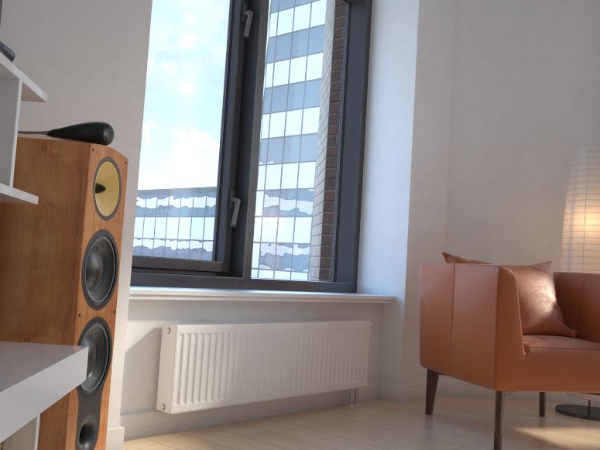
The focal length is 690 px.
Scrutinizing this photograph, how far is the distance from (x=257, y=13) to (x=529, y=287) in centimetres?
197

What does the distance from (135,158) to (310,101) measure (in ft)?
5.74

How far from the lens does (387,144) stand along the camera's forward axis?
13.8ft

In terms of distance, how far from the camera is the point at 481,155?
4462 millimetres

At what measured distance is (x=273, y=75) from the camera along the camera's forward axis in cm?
386

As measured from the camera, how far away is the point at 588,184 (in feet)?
13.2

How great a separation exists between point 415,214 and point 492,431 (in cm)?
131

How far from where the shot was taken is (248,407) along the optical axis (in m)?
3.24

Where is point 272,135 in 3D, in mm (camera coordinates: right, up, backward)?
(-153, 501, -3854)

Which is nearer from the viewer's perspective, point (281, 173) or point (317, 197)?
point (281, 173)

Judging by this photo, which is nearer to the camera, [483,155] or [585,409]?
[585,409]

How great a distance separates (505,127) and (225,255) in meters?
2.11

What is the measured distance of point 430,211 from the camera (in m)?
4.27

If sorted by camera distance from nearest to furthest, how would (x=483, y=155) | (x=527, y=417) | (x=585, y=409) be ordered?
(x=527, y=417)
(x=585, y=409)
(x=483, y=155)

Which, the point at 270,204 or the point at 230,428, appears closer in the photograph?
the point at 230,428

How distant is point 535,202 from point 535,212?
65 mm

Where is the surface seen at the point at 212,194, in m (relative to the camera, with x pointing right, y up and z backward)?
(-0.45, 0.15, -3.50)

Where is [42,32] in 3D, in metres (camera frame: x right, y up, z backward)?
(-0.87, 0.65, -2.27)

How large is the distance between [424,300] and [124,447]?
1.75m

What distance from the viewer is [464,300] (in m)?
3.24

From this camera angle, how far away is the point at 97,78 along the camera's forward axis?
8.00ft

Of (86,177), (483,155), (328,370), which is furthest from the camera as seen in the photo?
(483,155)

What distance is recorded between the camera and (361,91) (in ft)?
14.1
